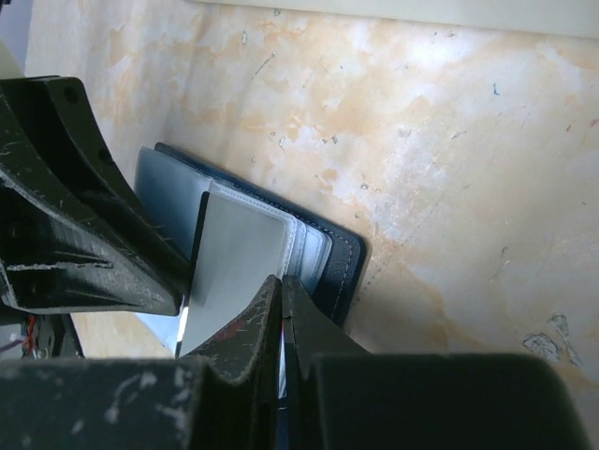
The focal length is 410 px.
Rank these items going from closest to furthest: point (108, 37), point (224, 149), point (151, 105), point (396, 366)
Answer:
point (396, 366)
point (224, 149)
point (151, 105)
point (108, 37)

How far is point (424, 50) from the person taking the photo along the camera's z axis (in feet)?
0.395

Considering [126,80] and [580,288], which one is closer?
[580,288]

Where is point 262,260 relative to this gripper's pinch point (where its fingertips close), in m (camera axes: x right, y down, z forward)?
(-0.009, -0.008, 0.010)

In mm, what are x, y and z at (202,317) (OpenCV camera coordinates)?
(-44, 42, 183)

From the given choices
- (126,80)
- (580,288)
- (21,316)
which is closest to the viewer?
(580,288)

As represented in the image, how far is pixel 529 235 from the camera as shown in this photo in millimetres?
100

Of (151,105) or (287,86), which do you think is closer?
(287,86)

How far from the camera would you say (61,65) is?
411 millimetres

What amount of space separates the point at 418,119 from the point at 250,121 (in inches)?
3.29

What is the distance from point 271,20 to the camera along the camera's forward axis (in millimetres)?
171

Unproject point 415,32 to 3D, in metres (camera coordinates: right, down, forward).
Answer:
(0.035, -0.058, 0.123)

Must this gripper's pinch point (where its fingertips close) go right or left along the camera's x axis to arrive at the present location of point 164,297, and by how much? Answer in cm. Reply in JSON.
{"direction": "left", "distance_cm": 5.4}

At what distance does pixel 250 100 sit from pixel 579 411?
15.8 centimetres

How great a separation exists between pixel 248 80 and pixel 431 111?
0.094 meters

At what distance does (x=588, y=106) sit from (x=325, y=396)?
0.096 m

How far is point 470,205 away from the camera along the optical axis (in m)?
0.110

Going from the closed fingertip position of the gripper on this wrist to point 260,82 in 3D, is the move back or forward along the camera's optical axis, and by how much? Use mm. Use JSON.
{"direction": "forward", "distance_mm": 27}

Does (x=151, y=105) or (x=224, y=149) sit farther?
(x=151, y=105)

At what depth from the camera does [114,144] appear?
300 millimetres

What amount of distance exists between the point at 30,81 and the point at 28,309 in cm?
10.5

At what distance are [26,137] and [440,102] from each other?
15.9 cm

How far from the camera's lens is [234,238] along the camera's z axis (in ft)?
0.556

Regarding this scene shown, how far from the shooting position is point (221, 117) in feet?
0.649

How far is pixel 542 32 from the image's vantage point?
0.098 metres

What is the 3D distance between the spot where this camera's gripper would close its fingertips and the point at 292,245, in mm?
14

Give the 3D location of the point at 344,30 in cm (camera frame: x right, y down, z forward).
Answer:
(1.6, -6.8, 14.3)
